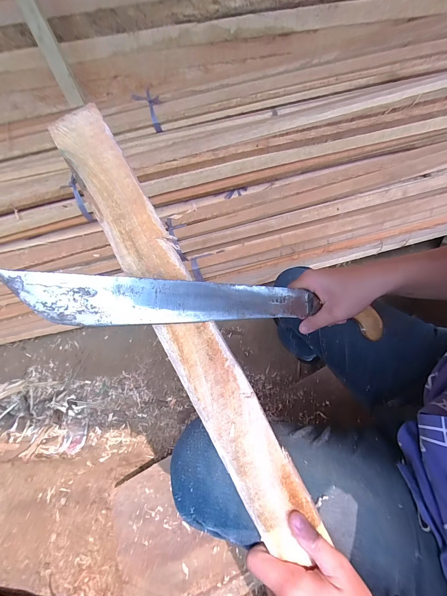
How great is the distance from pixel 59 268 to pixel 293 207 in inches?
29.19

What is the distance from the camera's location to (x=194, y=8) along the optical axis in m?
0.743

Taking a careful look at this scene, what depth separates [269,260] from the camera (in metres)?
0.811

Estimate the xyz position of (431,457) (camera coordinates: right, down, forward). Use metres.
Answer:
(0.219, 0.166, 0.268)

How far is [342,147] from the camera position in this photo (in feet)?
2.156

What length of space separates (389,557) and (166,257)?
0.390 metres

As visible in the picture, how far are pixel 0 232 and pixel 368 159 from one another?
1.109 m

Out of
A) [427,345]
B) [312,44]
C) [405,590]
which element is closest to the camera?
[405,590]

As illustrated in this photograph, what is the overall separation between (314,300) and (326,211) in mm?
479

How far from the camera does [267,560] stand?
24.6 cm

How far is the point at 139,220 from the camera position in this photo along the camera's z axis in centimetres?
28.4

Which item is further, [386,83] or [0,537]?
[0,537]

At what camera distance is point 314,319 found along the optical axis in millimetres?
327

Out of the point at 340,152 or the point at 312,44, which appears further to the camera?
the point at 312,44

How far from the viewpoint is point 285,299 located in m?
0.313

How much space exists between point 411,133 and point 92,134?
0.760 metres

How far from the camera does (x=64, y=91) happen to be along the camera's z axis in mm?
856

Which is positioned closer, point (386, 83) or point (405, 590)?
point (405, 590)

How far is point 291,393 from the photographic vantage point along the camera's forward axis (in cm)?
73.2

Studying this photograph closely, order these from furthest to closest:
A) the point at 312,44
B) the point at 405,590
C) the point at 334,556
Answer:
the point at 312,44 → the point at 405,590 → the point at 334,556

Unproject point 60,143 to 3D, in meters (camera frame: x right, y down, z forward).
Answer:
(-0.183, -0.176, 0.293)

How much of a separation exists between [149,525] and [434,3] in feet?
5.246

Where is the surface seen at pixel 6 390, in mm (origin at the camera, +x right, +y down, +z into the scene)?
(-846, 360, 1049)
